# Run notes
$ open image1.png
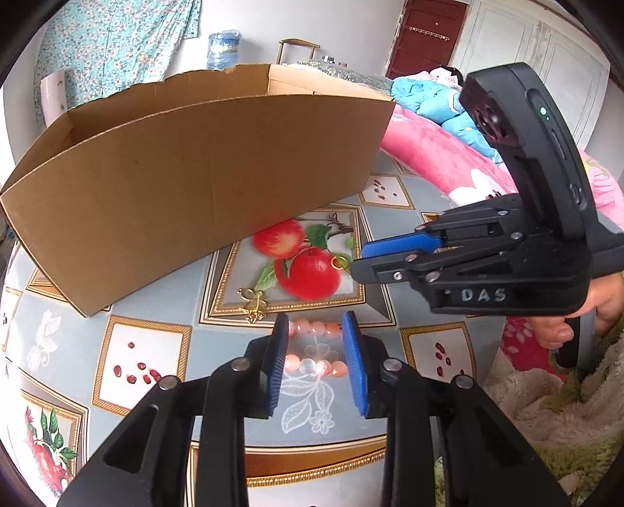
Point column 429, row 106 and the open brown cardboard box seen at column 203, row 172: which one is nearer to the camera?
The open brown cardboard box seen at column 203, row 172.
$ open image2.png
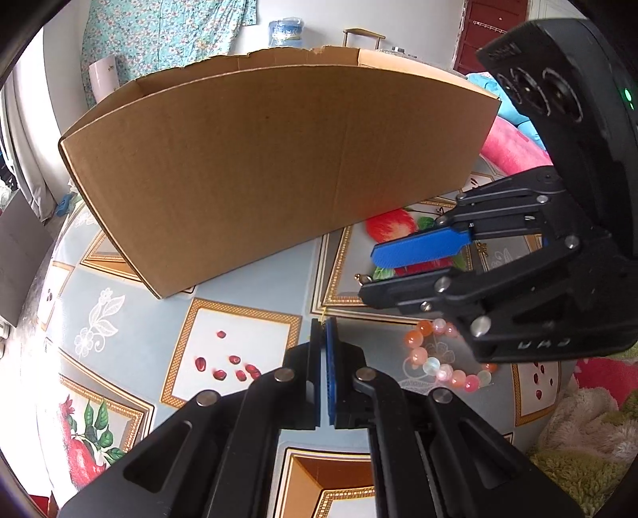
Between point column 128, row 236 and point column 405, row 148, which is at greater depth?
Point column 405, row 148.
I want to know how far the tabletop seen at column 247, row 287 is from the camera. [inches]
5.6 in.
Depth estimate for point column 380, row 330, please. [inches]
5.2 in.
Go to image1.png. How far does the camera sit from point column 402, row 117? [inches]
17.4 in.
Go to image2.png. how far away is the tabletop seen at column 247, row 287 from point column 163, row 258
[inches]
2.1 in.
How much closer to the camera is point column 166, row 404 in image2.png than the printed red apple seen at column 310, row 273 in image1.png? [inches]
3.1 in.
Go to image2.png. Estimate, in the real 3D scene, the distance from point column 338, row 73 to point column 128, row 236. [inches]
4.5 in.
